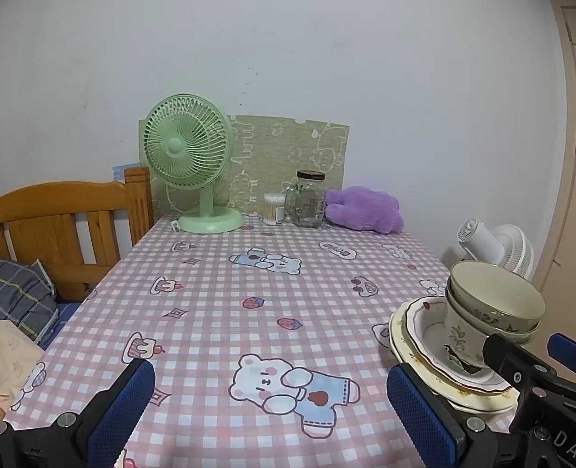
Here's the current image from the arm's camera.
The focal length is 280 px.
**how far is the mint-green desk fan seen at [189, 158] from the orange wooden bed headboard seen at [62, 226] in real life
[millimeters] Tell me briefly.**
Close to 603 millimeters.

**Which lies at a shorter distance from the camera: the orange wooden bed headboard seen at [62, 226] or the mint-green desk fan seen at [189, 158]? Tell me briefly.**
The mint-green desk fan, by the look of it.

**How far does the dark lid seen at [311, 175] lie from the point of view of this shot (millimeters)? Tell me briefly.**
Looks like 684 millimeters.

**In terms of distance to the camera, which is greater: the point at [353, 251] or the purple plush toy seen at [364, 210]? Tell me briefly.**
The purple plush toy seen at [364, 210] is the more distant one.

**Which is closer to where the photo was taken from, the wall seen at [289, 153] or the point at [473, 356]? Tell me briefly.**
The point at [473, 356] sits closer.

